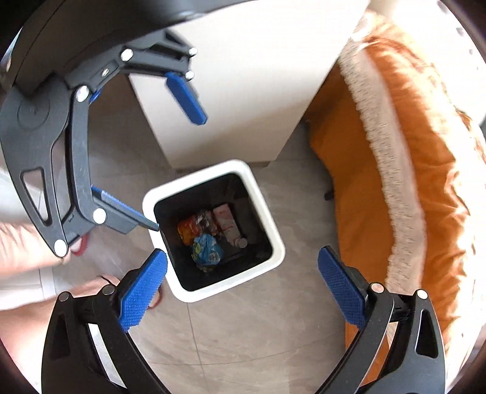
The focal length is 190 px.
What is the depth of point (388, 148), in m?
0.273
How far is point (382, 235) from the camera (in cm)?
31.9
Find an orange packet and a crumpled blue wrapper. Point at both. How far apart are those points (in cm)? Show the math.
Orange packet: pixel (188, 229), depth ~ 50.3 cm
Crumpled blue wrapper: pixel (208, 250), depth ~ 46.3 cm
Gap across the image ~ 7.9 cm
Depth gap = 50.3 - 46.3 = 4.0 cm
Total distance = sqrt(gap across the image**2 + depth gap**2) = sqrt(7.9**2 + 4.0**2) = 8.9 cm
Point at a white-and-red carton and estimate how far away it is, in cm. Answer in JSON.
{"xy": [229, 226], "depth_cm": 58.5}
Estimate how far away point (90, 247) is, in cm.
50.7
